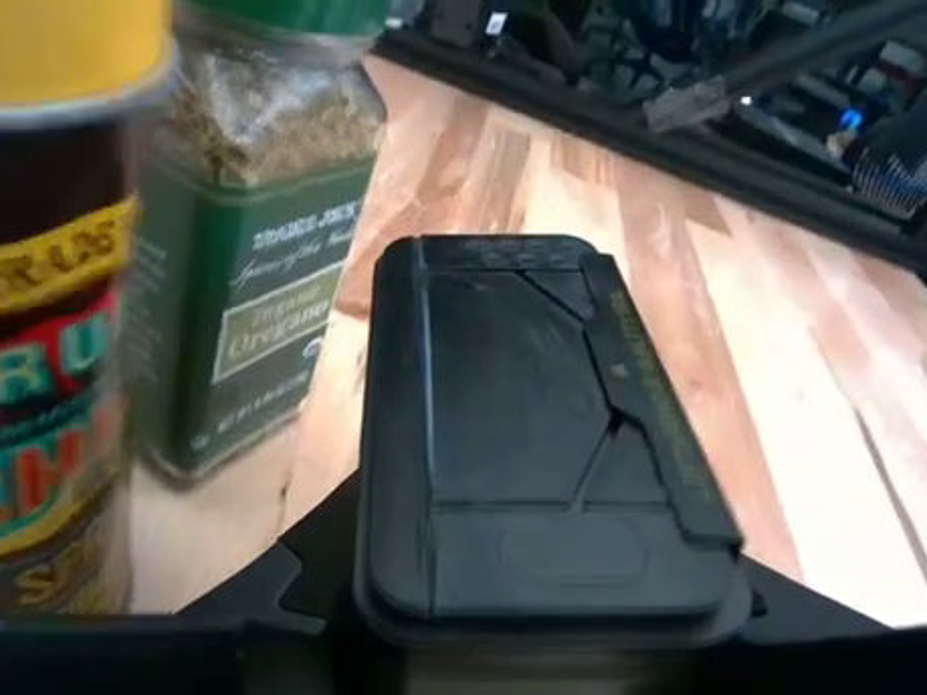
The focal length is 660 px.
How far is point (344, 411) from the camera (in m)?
0.189
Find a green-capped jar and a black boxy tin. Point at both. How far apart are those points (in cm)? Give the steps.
Green-capped jar: pixel (265, 142), depth ≈ 9.8 cm
Black boxy tin: pixel (548, 564), depth ≈ 5.8 cm
Difference across the image ≈ 6.2 cm
Depth difference = 9.8 − 5.8 = 4.0 cm
Straight-line distance = √(difference across the image² + depth difference²) = √(6.2² + 4.0²) = 7.4 cm
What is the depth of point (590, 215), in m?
0.364
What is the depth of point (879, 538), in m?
0.223
